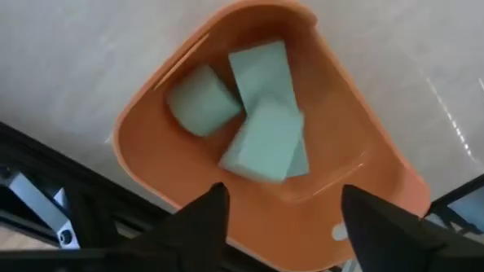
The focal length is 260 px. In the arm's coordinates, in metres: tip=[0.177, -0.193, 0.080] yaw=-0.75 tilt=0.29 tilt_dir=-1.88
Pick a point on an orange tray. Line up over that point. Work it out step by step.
Orange tray: at (285, 215)
Where the gripper would land: (268, 127)
Offset right in the picture ~ 0.014 m
Offset up in the picture ~ -0.078 m
Picture right, in the arm's axes = (cos(yaw), sin(yaw)) = (cos(-0.75), sin(-0.75)) = (0.732, -0.682)
Picture up, in the arm's axes = (-sin(yaw), cos(yaw)) = (0.682, 0.732)
Move = offset right * picture right + offset up * picture up = 0.014 * (0.732, -0.682) + (-0.078) * (0.682, 0.732) = (-0.043, -0.067) m
Goal = tip + move = (0.177, -0.193) + (-0.043, -0.067) = (0.134, -0.260) m
Distance to move = sqrt((-0.043)**2 + (-0.067)**2) = 0.080 m
Already lined up (within 0.02 m)? 0.080 >= 0.02, so no
